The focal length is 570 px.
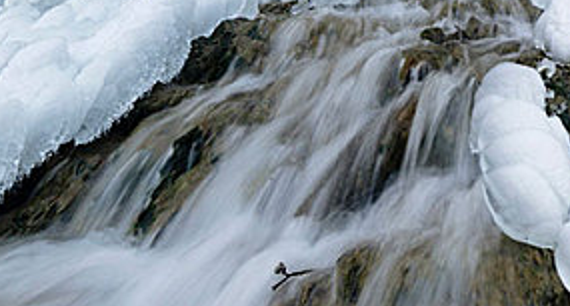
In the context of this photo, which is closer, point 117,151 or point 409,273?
point 409,273

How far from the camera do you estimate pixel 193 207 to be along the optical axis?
2864 millimetres

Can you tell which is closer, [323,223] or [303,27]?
[323,223]

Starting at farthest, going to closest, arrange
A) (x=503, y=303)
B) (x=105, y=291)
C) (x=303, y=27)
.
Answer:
(x=303, y=27) > (x=105, y=291) > (x=503, y=303)

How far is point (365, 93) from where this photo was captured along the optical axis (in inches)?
127

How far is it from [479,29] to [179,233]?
92.3 inches

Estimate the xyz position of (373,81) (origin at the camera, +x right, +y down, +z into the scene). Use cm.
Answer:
(52, -42, 327)

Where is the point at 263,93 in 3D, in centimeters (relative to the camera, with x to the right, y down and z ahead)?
(-12, -37, 346)

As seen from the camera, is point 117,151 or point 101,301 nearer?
point 101,301

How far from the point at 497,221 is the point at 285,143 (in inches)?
53.1

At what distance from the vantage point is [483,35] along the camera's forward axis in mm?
3629

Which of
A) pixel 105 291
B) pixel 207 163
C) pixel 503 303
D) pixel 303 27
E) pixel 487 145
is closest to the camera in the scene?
pixel 503 303

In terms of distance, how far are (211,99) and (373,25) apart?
130 cm

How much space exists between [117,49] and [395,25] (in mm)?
1874

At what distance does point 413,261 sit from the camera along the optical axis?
214 centimetres

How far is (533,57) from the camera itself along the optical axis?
9.56 feet

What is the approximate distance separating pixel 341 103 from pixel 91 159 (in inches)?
54.6

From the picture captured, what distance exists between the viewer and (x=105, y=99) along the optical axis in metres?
3.16

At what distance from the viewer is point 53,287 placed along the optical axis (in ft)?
8.50

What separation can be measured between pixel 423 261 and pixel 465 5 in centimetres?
254

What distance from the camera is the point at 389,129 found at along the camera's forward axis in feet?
9.47

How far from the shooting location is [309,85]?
345cm

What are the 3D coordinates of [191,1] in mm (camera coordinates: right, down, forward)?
(-583, -969, 3641)
